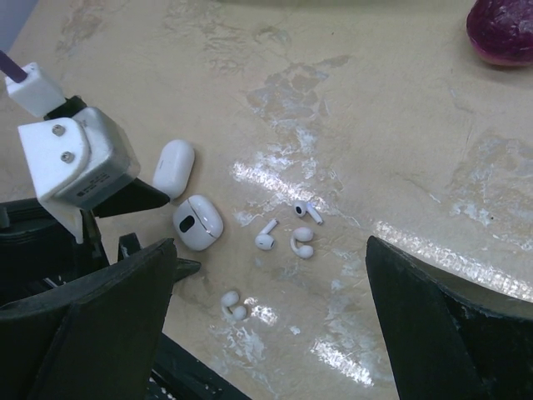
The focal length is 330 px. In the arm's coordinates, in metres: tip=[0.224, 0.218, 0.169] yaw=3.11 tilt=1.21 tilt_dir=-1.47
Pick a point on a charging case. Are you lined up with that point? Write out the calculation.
Charging case: at (198, 224)
Going straight down, the gripper lands at: (331, 276)
Gap right in the image ~ -0.122 m
Gap up in the image ~ 0.051 m
Image right, in the arm's axes = (cos(yaw), sin(yaw)) = (cos(3.11), sin(3.11)) = (-1.000, 0.032)
Image up, in the arm's axes = (-sin(yaw), cos(yaw)) = (-0.032, -1.000)
Move = gap right * image right + gap up * image up = -0.122 * (-1.000, 0.032) + 0.051 * (-0.032, -1.000) = (0.120, -0.055) m
Goal = tip + move = (0.224, 0.218) + (0.120, -0.055) = (0.344, 0.163) m
Length of the move = sqrt(0.120**2 + (-0.055)**2) = 0.132 m
Lined up (within 0.02 m)? 0.132 >= 0.02, so no
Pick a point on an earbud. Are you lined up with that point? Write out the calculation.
Earbud: at (302, 233)
Going straight down, the gripper lands at: (331, 276)
Gap right in the image ~ -0.021 m
Gap up in the image ~ 0.037 m
Image right, in the arm's axes = (cos(yaw), sin(yaw)) = (cos(3.11), sin(3.11)) = (-1.000, 0.032)
Image up, in the arm's axes = (-sin(yaw), cos(yaw)) = (-0.032, -1.000)
Move = gap right * image right + gap up * image up = -0.021 * (-1.000, 0.032) + 0.037 * (-0.032, -1.000) = (0.020, -0.038) m
Goal = tip + move = (0.224, 0.218) + (0.020, -0.038) = (0.244, 0.180) m
Length of the move = sqrt(0.020**2 + (-0.038)**2) = 0.043 m
Lined up (within 0.02 m)? 0.043 >= 0.02, so no
